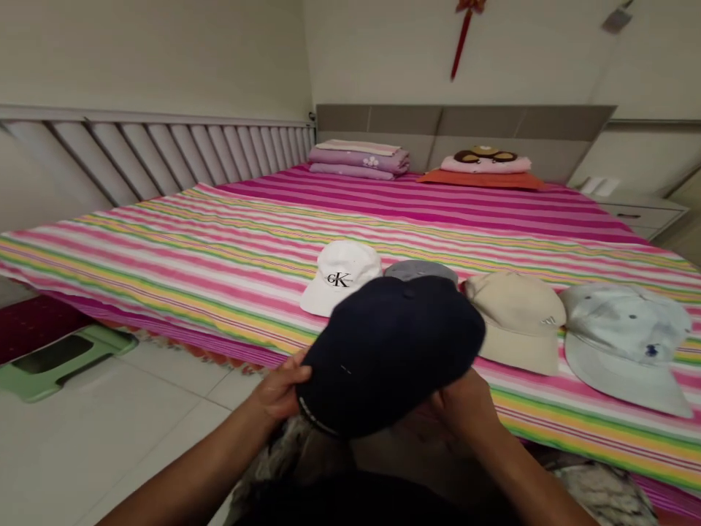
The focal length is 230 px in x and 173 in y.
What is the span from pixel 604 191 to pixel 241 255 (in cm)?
238.2

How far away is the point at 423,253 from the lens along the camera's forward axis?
2.277ft

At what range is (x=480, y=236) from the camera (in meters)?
0.81

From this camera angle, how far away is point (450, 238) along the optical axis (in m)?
0.80

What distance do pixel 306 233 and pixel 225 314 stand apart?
44.1 cm

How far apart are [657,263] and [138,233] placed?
164.8 cm

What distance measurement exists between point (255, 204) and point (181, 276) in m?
0.65

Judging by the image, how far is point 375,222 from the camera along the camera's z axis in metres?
0.91

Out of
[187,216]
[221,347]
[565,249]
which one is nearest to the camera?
[221,347]

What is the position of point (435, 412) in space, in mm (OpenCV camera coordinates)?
(95, 218, 246)

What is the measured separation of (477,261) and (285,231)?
2.088 ft

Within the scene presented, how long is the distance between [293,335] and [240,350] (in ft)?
0.89

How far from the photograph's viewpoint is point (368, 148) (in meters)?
1.55

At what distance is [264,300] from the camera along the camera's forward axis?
51.5 centimetres

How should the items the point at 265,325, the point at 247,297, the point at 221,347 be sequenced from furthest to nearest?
the point at 221,347, the point at 247,297, the point at 265,325

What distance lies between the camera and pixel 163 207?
3.203 ft

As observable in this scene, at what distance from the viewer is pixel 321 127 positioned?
1.96 meters

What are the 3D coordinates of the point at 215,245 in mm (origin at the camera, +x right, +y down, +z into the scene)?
(-417, -73, 731)

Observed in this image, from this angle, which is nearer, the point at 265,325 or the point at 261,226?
the point at 265,325

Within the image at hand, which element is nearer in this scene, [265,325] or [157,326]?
[265,325]

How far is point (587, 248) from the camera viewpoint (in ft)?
2.42

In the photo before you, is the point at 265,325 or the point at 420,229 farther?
the point at 420,229

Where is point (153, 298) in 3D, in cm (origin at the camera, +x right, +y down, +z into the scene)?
(-45.1, 10.8, 54.0)
